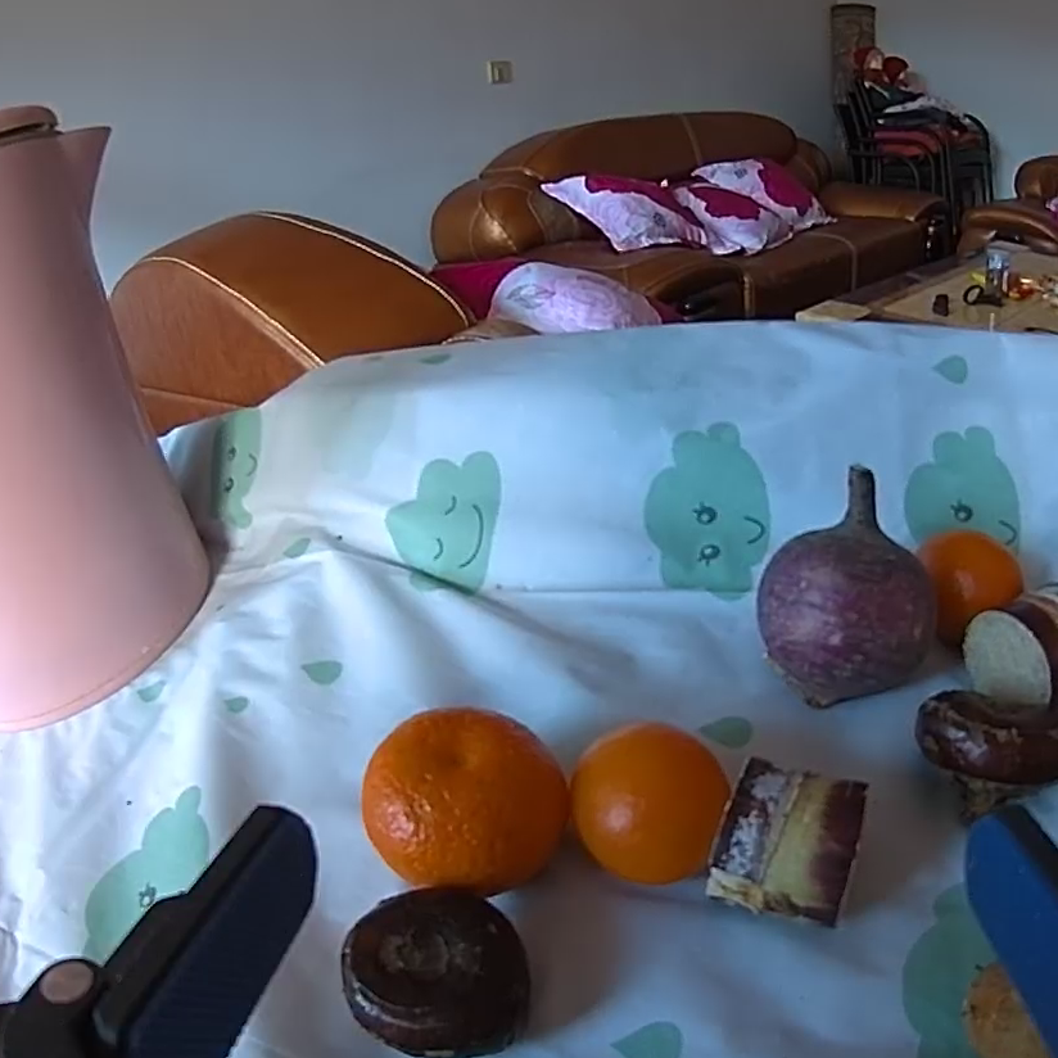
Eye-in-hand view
nearer the camera? the pink kettle at (28, 530) or the dark round fruit at (435, 971) Answer: The dark round fruit
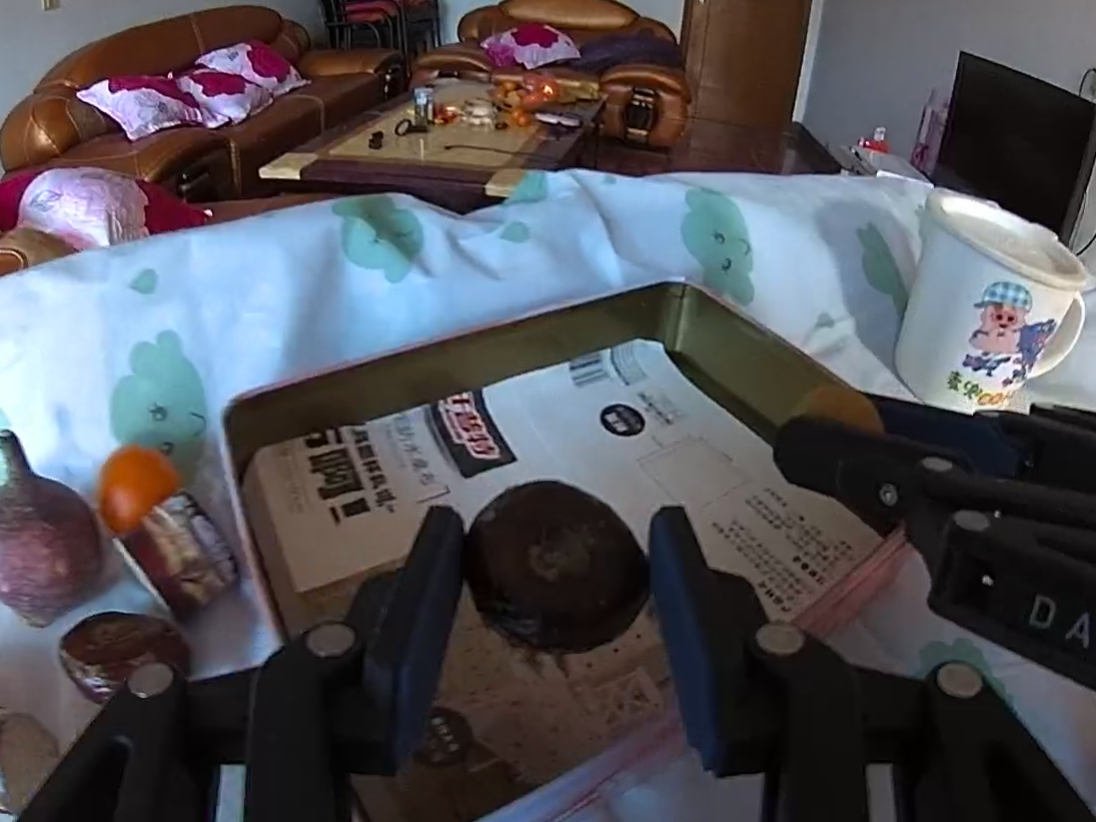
nearer the camera? the dark round fruit at (553, 563) or the purple beet at (58, 563) Answer: The dark round fruit
